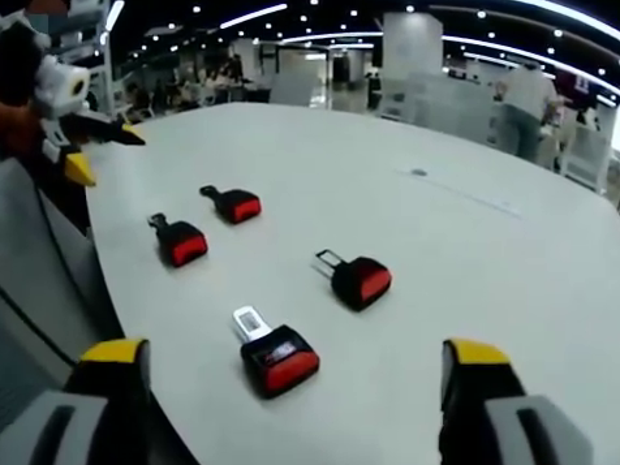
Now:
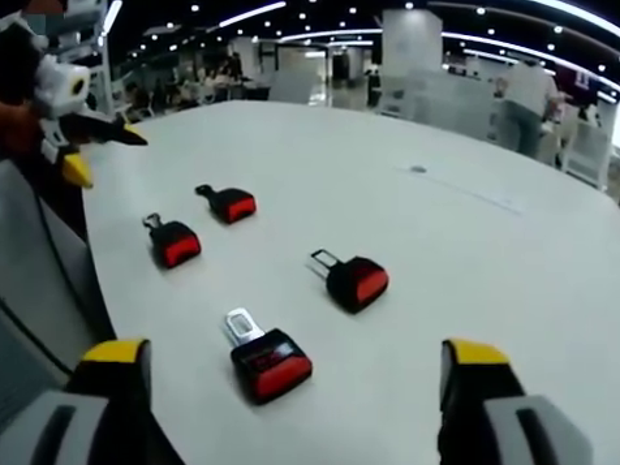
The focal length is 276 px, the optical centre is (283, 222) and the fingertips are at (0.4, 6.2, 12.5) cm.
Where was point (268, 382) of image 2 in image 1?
[277, 377]
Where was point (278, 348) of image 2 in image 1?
[285, 344]
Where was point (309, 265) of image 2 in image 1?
[314, 264]
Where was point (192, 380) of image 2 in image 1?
[201, 376]
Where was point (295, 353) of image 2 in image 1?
[303, 349]
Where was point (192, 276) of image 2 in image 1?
[198, 275]
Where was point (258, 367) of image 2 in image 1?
[267, 362]
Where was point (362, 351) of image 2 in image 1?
[366, 348]
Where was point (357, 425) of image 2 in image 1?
[362, 419]
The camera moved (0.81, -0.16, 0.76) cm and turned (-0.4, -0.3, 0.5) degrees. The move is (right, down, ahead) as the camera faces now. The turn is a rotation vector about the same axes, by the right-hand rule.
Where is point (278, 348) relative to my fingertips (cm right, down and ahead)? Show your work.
In image 1: (285, 344)
Lens distortion: too large to triangulate
Depth ≈ 19.0 cm
Right of the camera ≈ -0.4 cm
Down from the camera ≈ 9.3 cm
From the fingertips = (right, down, depth) − fingertips = (-0.4, 9.3, 19.0) − (0.4, 6.2, 12.5) = (-0.8, 3.1, 6.5) cm
Would the fingertips close on that exact spot? no
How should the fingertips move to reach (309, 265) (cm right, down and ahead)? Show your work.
In image 1: (314, 264)
Lens distortion: small
Without the rotation = (314, 264) rotated by (0.4, 0.3, -0.5) degrees = (316, 262)
Disparity in x = 316 − 309 = 7 px, too small to triangulate
Depth ≈ 31.1 cm
Right of the camera = (x − centre x) × depth / focal length = (309 − 283) × 31.1 / 276 = 2.9 cm
Down from the camera = (y − centre y) × depth / focal length = (265 − 222) × 31.1 / 276 = 4.8 cm
From the fingertips = (right, down, depth) − fingertips = (2.9, 4.8, 31.1) − (0.4, 6.2, 12.5) = (2.5, -1.4, 18.6) cm
Would the fingertips close on that exact spot? no
